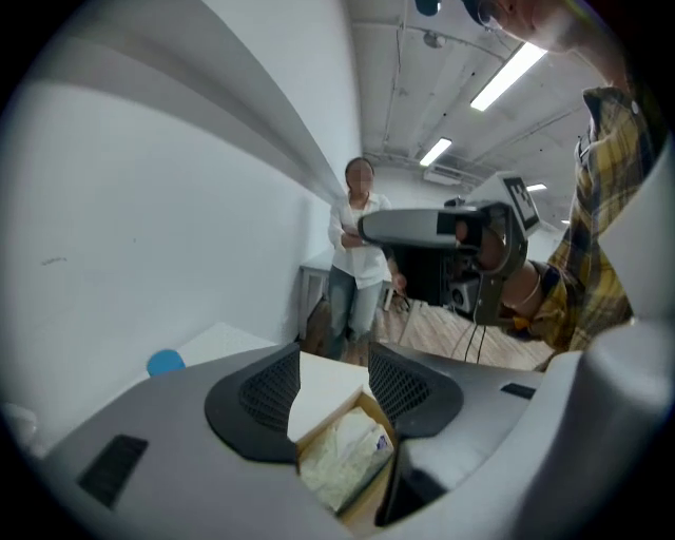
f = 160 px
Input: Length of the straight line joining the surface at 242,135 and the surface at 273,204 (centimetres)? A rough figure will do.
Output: Approximately 34 centimetres.
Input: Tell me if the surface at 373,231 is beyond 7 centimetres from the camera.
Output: yes
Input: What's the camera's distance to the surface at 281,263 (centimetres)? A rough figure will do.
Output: Looks like 91 centimetres.
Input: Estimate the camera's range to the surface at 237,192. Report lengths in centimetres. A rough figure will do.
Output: Roughly 47 centimetres from the viewpoint.
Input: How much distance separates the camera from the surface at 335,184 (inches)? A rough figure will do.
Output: The depth is 55 inches.
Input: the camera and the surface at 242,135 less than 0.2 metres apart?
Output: no
